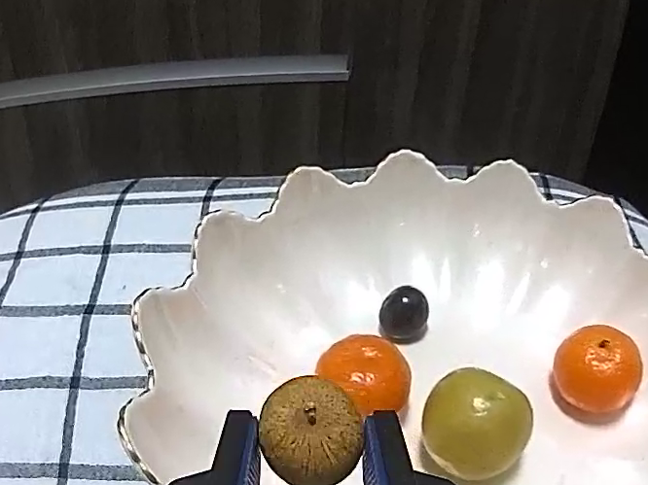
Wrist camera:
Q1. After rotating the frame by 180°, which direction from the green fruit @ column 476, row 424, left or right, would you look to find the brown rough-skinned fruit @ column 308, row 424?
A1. Right

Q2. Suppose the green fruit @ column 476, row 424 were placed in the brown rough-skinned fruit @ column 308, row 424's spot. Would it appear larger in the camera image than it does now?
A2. Yes

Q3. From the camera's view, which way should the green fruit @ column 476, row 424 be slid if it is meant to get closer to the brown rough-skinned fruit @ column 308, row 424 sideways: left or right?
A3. Left

